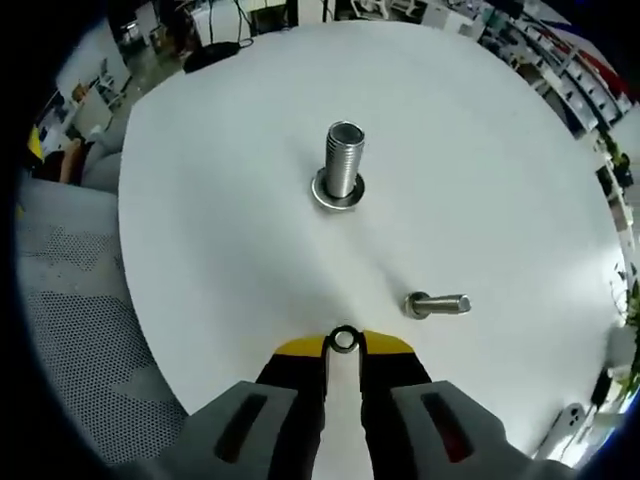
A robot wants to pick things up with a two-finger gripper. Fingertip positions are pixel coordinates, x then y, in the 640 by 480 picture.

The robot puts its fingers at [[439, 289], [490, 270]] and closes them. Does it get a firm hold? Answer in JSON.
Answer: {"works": false, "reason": "finger_hits_object"}

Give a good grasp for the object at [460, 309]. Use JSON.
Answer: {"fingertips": [[432, 276], [433, 335]]}

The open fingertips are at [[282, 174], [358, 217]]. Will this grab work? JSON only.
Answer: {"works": false, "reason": "slips"}

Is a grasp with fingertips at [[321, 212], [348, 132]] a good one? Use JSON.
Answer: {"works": true}

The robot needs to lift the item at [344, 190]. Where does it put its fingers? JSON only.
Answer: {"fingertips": [[307, 167], [374, 176]]}

